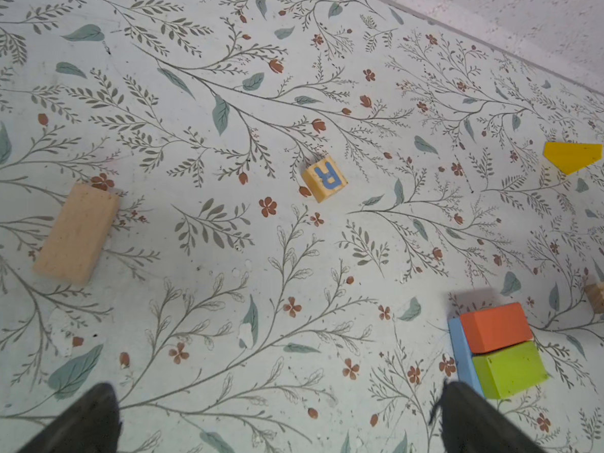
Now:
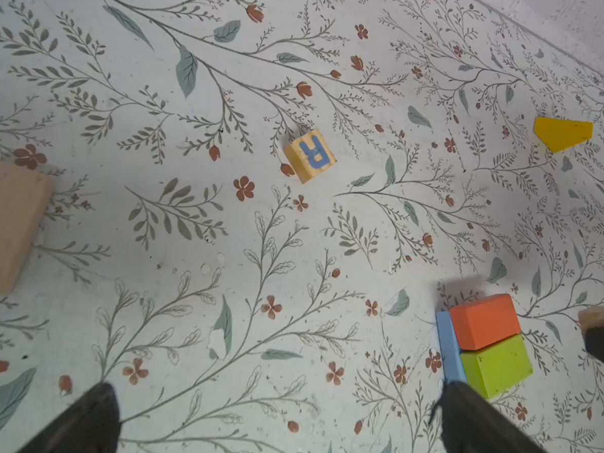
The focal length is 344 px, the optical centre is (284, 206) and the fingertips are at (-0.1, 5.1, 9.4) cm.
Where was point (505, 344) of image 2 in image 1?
[516, 349]
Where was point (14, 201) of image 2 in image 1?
[91, 214]
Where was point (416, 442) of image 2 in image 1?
[432, 440]
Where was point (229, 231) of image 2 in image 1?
[255, 242]
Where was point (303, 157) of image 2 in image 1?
[318, 180]
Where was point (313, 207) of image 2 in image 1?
[328, 223]
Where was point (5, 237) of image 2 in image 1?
[85, 242]
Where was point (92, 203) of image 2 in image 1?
[147, 218]
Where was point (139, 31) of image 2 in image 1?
[184, 85]
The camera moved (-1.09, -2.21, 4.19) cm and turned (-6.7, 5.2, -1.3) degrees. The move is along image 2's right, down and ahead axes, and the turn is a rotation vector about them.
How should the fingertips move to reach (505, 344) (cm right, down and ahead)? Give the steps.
In image 1: (516, 349)
Lens distortion: small
With the camera's turn undone = (516, 349) rotated by (6.7, -5.2, 1.3) degrees = (463, 302)
Shift in x = 463 - 505 = -42 px
Pixels from centre = 463 - 284 = 179 px
Depth = (focal length * move right - pixels from centre * move ahead) / shift = (344 * (-1.09) - 179 * 4.19) / (-42) = (-374.96 - 750.01) / (-42) = -1124.97 / (-42) = 26.8 cm
Right of the camera ~ 17.5 cm
Down from the camera ~ 10.1 cm
Offset = (right, down, depth) - fingertips = (17.5, 10.1, 26.8) - (-0.1, 5.1, 9.4) = (17.6, 5.0, 17.4) cm
Between the fingers? no
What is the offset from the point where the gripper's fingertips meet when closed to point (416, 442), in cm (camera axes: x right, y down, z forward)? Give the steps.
In image 1: (432, 440)
Lens distortion: small
With the camera's turn undone = (432, 440) rotated by (6.7, -5.2, 1.3) degrees = (384, 382)
Shift in y = 382 - 442 = -60 px
Pixels from centre = 382 - 206 = 176 px
Depth = (focal length * move down - pixels from centre * move ahead) / shift = (344 * (-2.21) - 176 * 4.19) / (-60) = (-760.24 - 737.44) / (-60) = -1497.68 / (-60) = 25.0 cm
Right of the camera ~ 9.8 cm
Down from the camera ~ 16.1 cm
Offset = (right, down, depth) - fingertips = (9.8, 16.1, 25.0) - (-0.1, 5.1, 9.4) = (9.9, 11.0, 15.6) cm
Between the fingers? no
